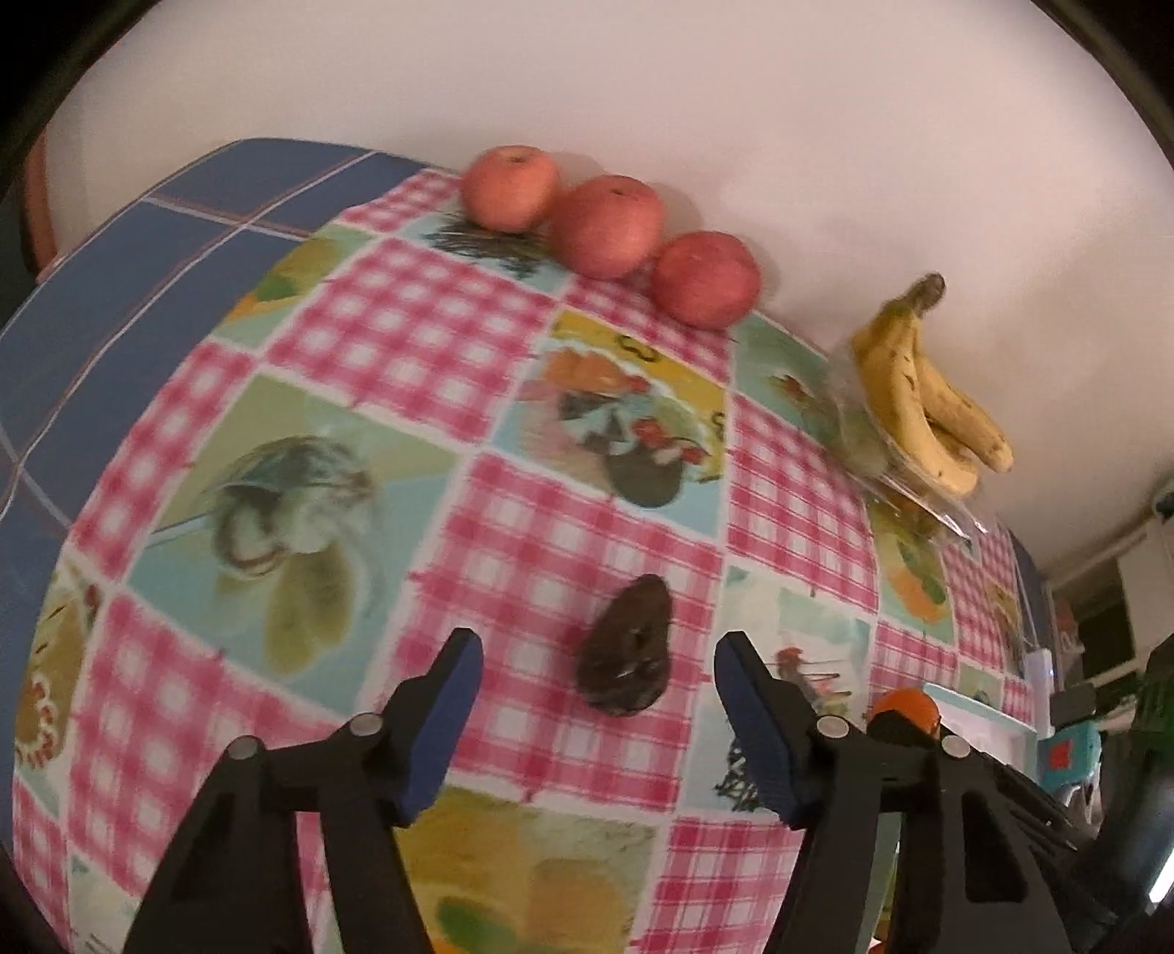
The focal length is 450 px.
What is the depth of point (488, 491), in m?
0.183
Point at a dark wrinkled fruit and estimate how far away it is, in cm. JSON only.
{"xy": [624, 664], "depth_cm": 14.1}
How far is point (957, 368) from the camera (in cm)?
32.6
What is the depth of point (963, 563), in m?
0.333
